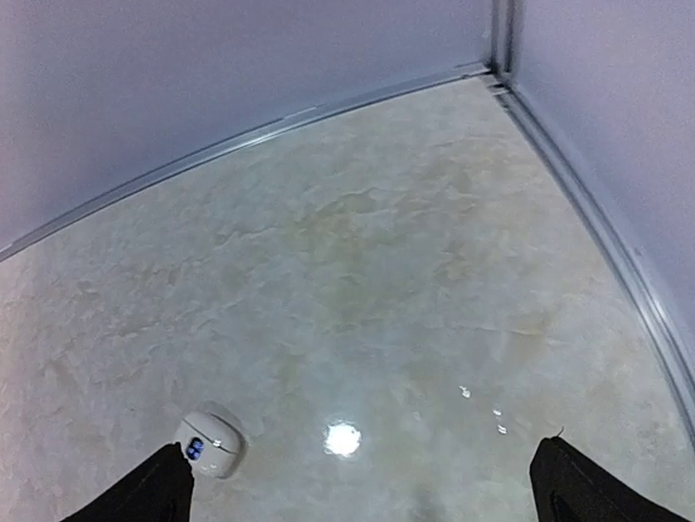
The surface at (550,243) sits 33 centimetres from the camera.
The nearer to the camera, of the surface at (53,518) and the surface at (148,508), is the surface at (148,508).
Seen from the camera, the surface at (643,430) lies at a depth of 24 centimetres.
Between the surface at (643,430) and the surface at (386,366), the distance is 21 centimetres.
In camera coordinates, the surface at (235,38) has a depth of 38 centimetres.
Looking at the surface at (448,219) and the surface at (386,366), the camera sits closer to the surface at (386,366).
